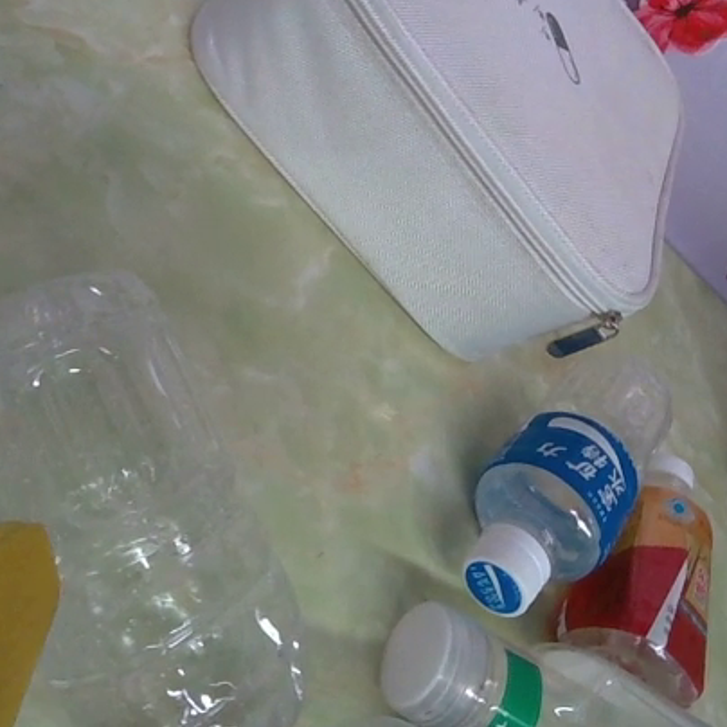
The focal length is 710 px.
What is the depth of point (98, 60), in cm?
27.1
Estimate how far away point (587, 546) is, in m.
0.29
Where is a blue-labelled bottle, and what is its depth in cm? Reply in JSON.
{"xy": [558, 493], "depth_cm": 29.2}
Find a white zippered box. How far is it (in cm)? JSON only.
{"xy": [421, 44], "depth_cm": 26.3}
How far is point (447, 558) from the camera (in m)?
0.31
